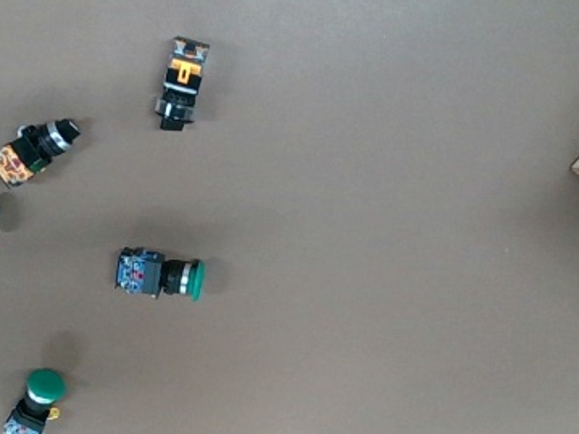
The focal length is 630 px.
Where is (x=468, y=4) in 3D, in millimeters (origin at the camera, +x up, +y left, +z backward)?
(178, -149, -541)

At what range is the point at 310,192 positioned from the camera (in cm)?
57.7

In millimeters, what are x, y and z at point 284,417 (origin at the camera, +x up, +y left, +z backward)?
(-208, 5, -644)

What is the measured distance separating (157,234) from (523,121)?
1.135ft

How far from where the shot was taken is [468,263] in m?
0.610

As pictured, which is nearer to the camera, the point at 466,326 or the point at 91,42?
the point at 91,42

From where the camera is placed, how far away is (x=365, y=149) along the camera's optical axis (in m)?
0.570

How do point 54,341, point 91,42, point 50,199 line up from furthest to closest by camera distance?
1. point 54,341
2. point 50,199
3. point 91,42

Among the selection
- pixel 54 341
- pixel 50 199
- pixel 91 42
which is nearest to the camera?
pixel 91 42

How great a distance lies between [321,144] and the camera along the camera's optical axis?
565 mm

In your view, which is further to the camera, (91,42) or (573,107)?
(573,107)

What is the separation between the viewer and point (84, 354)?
605 millimetres

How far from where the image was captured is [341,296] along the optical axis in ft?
1.998

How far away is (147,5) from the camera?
51.9 cm

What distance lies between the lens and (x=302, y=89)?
550 mm

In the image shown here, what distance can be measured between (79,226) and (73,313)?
0.090m

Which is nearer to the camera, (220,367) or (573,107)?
(573,107)

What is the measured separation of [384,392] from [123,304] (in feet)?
0.920

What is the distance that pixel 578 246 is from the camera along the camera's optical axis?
614 millimetres

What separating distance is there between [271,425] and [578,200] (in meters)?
0.371

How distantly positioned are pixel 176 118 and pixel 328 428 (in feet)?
1.171

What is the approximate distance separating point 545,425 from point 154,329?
0.423 m

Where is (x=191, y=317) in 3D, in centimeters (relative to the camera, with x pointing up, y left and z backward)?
(-9.8, 9.6, -60.3)
